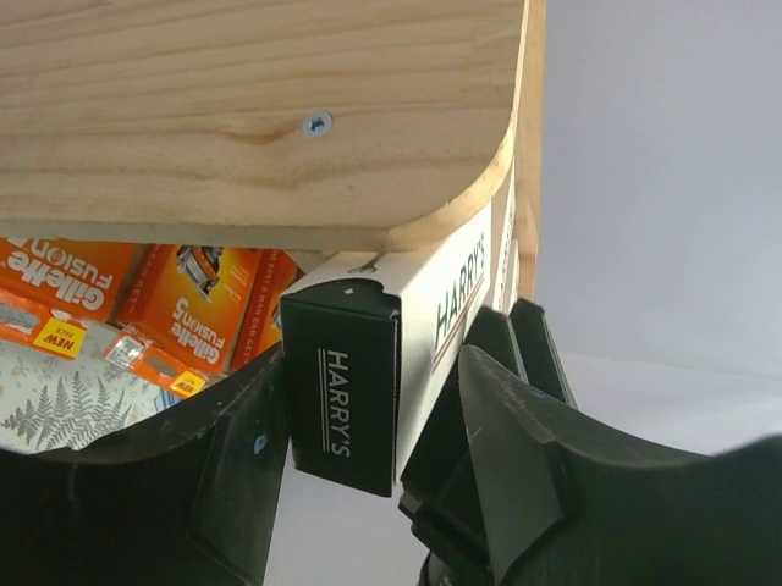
Q1. After mirroring the image top-to-bottom, which would appear higher, the orange pack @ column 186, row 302 or the top tier?
A1. the orange pack

Q2. If a photographer sorted just the top tier and the orange pack into near and far layers, would the top tier go in the background or the foreground?
A2. the foreground

